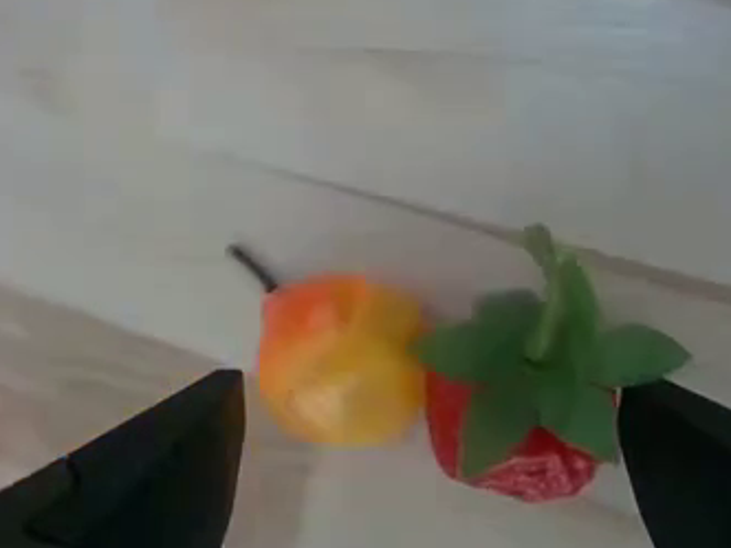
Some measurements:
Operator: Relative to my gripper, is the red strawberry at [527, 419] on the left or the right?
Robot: right
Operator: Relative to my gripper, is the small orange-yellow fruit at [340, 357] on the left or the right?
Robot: left
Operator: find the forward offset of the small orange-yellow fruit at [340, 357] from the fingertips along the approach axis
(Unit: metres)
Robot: 0.015
